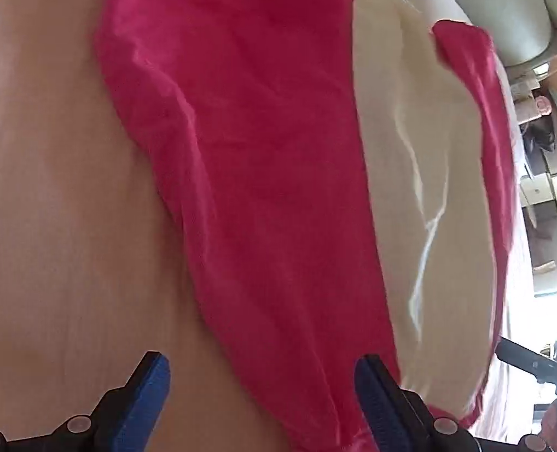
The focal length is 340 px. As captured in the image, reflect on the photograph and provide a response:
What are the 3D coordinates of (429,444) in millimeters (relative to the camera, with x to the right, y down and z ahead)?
(37, 50, 62)

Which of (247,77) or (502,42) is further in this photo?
(502,42)

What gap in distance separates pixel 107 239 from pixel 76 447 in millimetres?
84

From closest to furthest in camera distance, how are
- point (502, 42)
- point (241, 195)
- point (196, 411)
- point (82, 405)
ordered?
point (82, 405), point (196, 411), point (241, 195), point (502, 42)

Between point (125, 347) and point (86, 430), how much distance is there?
5.7cm

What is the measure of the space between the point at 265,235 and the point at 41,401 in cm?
11.7

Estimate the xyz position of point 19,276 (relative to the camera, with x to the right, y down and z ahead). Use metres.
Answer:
(-0.092, 0.015, 0.093)

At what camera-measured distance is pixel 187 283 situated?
0.139 meters

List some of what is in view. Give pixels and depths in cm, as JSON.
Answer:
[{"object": "pink-and-cream garment", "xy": [255, 158], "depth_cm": 16.5}]

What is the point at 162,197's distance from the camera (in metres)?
0.142

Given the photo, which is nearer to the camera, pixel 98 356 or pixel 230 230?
pixel 98 356

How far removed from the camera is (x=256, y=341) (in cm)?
14.1

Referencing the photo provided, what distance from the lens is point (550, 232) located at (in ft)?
5.431

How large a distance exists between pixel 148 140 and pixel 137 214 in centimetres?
3.5

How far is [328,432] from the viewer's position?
13.6cm

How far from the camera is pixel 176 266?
138 millimetres

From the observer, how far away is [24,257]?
0.316 feet

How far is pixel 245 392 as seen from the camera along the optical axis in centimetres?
14.1
